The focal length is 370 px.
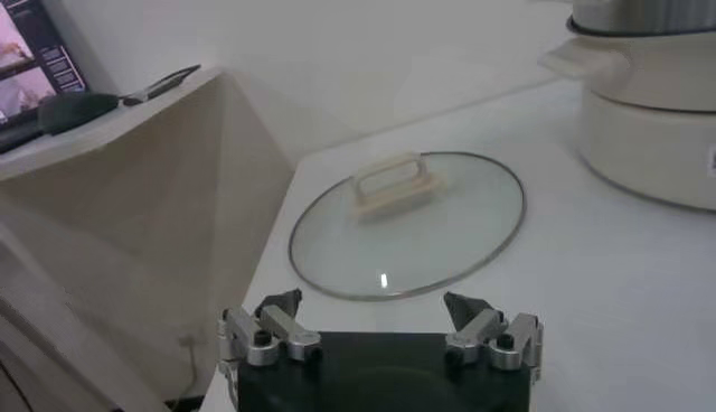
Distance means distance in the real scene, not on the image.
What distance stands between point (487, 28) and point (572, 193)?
35.7 centimetres

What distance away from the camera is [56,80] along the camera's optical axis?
0.62 m

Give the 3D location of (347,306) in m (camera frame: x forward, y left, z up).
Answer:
(0.339, 0.011, -0.090)

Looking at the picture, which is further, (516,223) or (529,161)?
(529,161)

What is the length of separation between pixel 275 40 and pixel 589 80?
49.4 cm

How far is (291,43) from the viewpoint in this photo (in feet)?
2.04

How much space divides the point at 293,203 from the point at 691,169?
45.3 centimetres

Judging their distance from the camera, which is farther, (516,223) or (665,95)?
(516,223)

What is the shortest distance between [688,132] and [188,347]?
1.16m

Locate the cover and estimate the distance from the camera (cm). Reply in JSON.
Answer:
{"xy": [407, 221], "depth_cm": 42.4}

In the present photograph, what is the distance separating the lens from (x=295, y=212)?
532mm

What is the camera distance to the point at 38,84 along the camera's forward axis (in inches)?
24.64

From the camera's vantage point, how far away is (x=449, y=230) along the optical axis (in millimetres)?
387

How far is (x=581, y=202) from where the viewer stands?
36.1 centimetres

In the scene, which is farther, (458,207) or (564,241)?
(458,207)

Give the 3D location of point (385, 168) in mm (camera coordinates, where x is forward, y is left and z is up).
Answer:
(417, -29, 44)

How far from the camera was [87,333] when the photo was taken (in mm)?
874

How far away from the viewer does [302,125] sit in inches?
27.51
